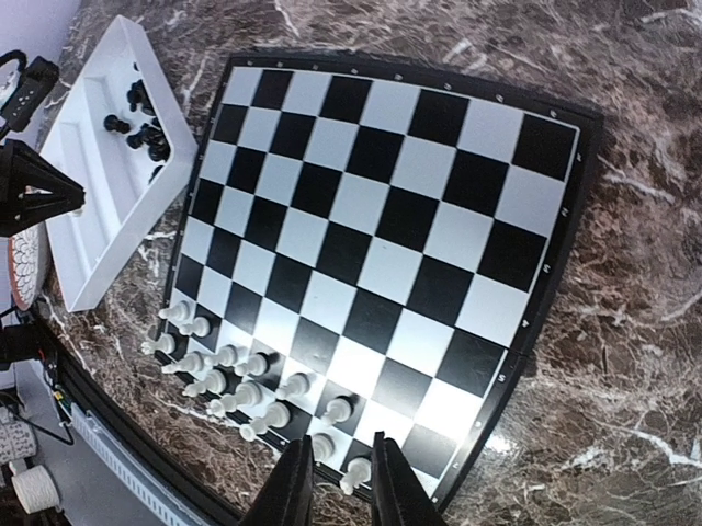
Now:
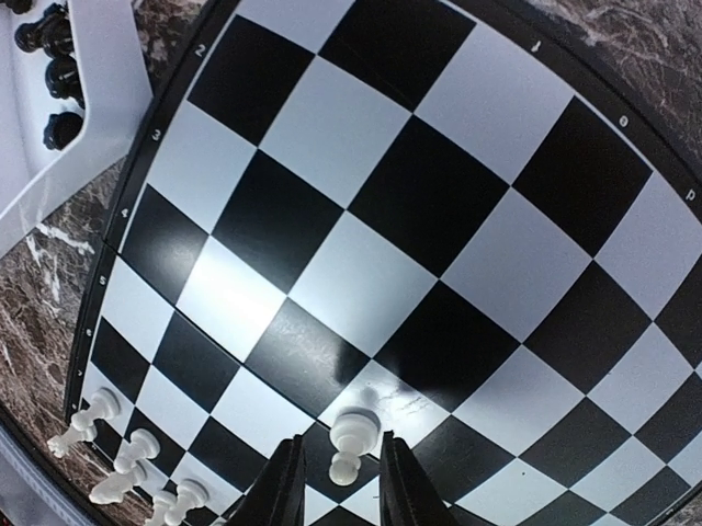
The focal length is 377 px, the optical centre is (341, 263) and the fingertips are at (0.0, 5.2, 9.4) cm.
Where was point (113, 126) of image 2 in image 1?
[183, 158]
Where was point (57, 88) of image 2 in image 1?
[155, 155]
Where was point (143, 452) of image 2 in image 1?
[198, 329]
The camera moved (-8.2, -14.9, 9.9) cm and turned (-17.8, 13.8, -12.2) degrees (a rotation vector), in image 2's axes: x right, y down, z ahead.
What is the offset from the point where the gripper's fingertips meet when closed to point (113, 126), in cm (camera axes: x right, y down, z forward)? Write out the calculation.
In image 1: (183, 158)
Lens distortion: too large to triangulate
Estimated depth ~ 10.4 cm
Right of the camera ~ -7.6 cm
Down from the camera ~ -4.6 cm
Offset = (right, down, depth) - fingertips = (-7.6, -4.6, 10.4) - (0.0, 5.2, 9.4) = (-7.6, -9.8, 1.0) cm
Would closing now pinch that exact spot? no
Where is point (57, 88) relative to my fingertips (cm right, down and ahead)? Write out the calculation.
In image 1: (155, 155)
Lens distortion: large, but it has little effect on this depth
With the camera's turn undone = (155, 155) rotated by (17.8, -13.8, 12.2) degrees = (25, -94)
Parallax in y = -94 - 88 = -182 px
Pixels from centre = -94 - 263 = -357 px
Depth = (focal length * move down - pixels from centre * move ahead) / parallax = (377 * (-14.9) - (-357) * 9.9) / (-182) = (-5617.3 - (-3534.3)) / (-182) = -2083 / (-182) = 11.4 cm
Right of the camera ~ -11.8 cm
Down from the camera ~ -7.3 cm
Offset = (right, down, depth) - fingertips = (-11.8, -7.3, 11.4) - (0.0, 5.2, 9.4) = (-11.8, -12.5, 2.0) cm
Would closing now pinch that exact spot? no
